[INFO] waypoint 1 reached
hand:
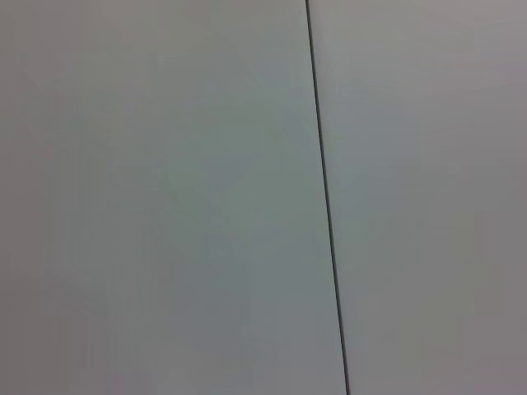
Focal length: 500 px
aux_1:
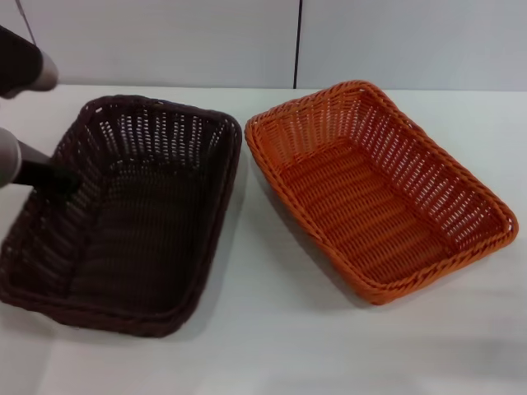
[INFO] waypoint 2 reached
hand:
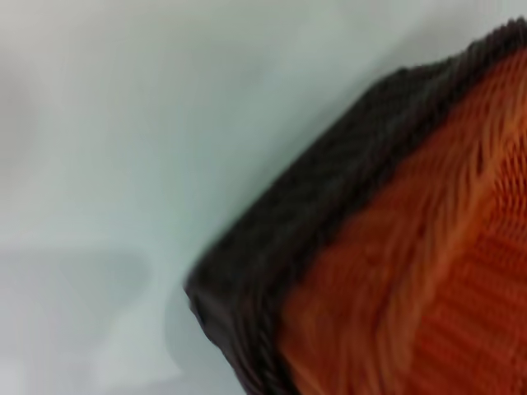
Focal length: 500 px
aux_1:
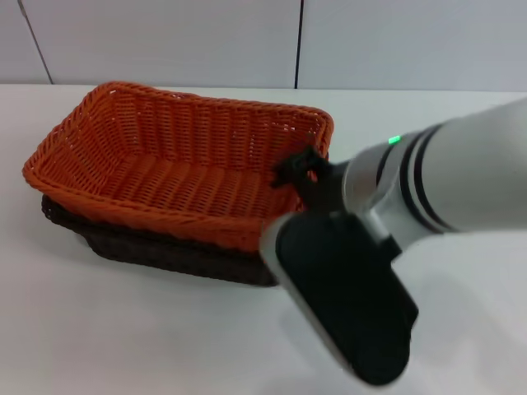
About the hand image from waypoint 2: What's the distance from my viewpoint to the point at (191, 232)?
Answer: 28.8 cm
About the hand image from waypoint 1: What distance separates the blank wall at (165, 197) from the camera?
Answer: 38.2 cm
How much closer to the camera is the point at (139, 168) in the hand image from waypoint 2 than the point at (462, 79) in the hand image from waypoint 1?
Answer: 13.7 cm
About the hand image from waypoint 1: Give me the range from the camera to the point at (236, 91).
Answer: 39.4 cm
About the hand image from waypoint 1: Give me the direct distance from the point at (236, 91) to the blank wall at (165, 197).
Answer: 10.1 cm
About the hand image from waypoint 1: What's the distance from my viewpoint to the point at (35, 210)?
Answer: 37.1 cm
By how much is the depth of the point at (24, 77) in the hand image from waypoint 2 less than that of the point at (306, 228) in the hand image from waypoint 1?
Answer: 15.9 cm
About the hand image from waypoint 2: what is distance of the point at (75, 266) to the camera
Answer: 25.6 cm
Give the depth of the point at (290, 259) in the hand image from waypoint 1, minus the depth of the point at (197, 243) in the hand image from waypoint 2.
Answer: 9.5 cm
